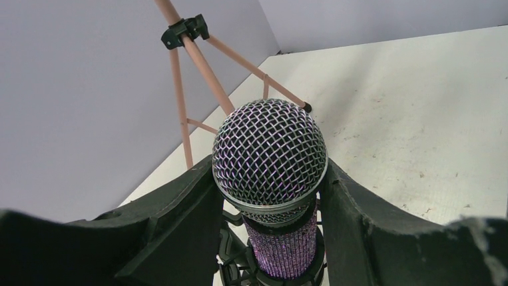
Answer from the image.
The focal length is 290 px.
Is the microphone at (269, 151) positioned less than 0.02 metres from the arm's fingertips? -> no
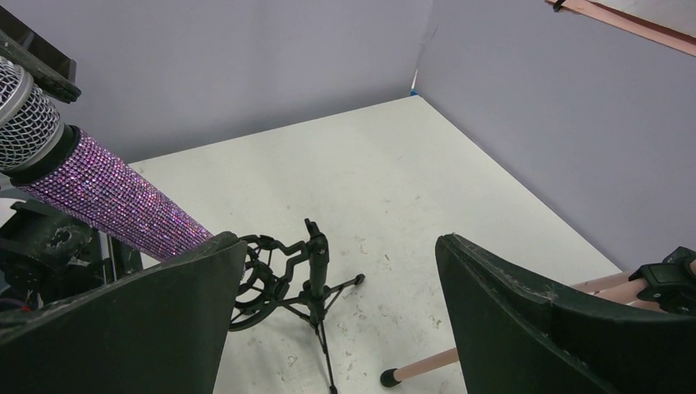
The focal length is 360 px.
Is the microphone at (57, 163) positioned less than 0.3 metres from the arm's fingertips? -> yes
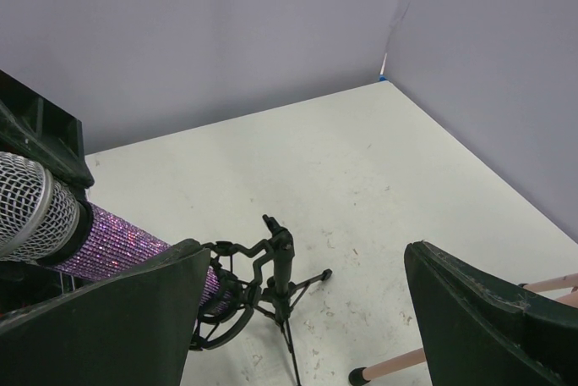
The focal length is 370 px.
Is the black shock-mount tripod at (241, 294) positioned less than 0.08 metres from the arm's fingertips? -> no
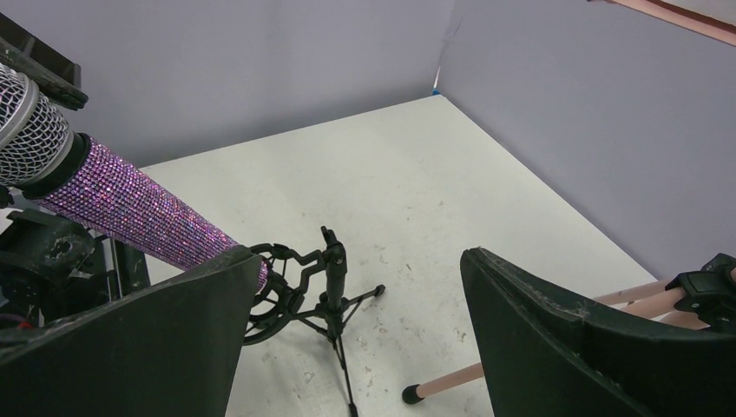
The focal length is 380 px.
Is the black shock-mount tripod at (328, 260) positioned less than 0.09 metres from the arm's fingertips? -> no
